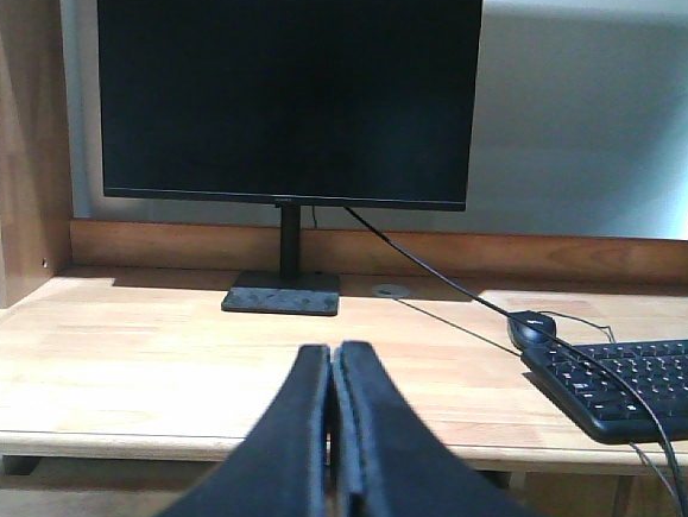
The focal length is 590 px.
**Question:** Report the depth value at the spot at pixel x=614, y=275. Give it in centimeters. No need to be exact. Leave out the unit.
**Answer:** 109

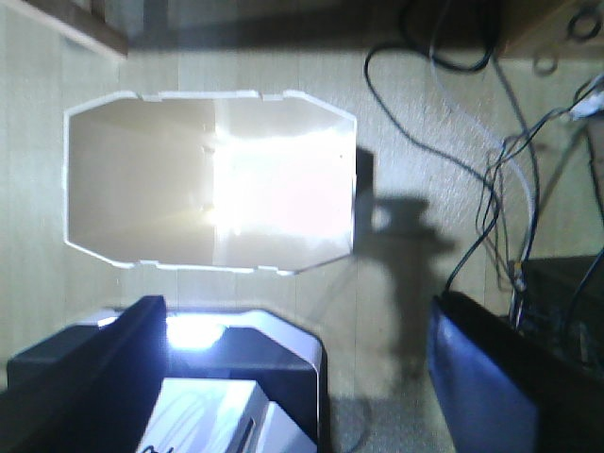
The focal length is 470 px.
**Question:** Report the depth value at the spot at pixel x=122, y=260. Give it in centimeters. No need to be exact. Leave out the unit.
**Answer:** 56

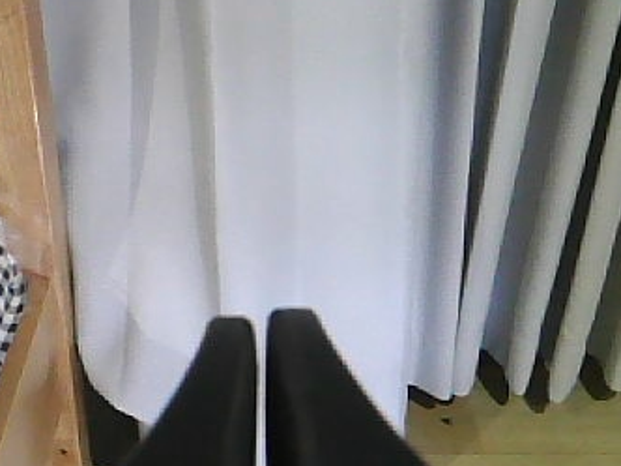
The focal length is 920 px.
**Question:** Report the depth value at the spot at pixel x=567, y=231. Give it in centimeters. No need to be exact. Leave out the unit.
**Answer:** 126

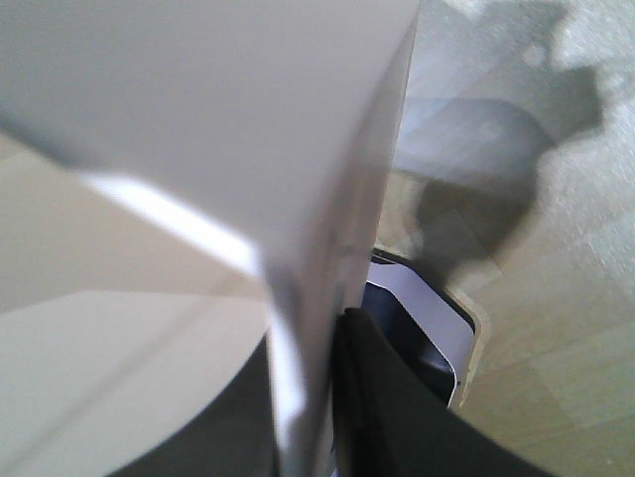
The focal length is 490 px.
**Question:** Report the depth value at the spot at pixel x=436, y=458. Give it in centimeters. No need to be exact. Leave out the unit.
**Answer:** 6

